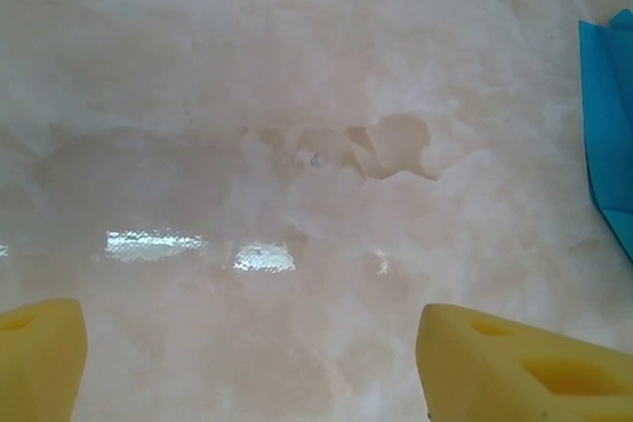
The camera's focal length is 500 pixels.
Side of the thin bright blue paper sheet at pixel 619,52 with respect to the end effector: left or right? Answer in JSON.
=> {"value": "right"}
